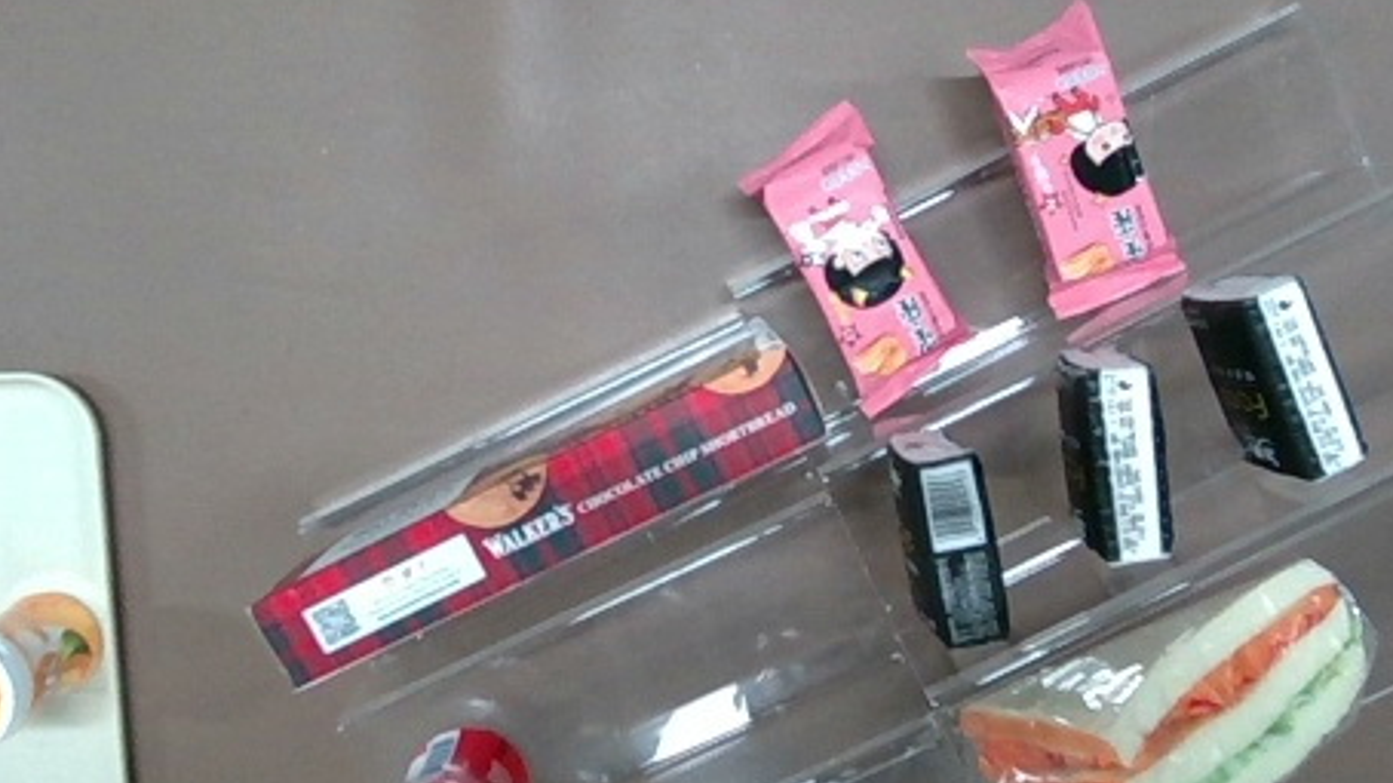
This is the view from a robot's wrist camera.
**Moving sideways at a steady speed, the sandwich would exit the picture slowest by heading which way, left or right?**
Left.

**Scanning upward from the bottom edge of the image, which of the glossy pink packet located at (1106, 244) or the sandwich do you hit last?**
The glossy pink packet.

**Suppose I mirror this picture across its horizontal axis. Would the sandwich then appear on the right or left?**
Right.

